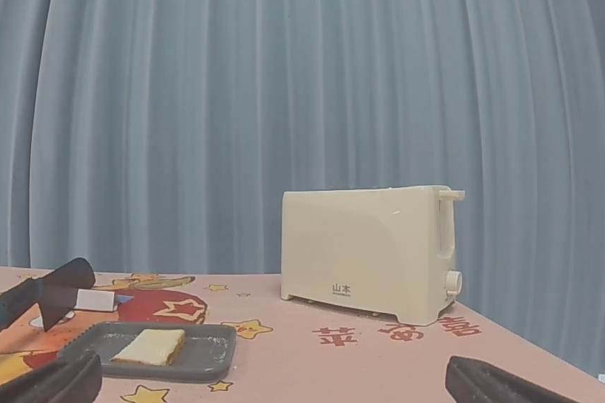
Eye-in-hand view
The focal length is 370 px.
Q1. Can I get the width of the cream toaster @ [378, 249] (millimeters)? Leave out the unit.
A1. 150

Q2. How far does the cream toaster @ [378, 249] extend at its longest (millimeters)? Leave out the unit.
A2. 232

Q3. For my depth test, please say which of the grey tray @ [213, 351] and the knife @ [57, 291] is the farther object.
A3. knife

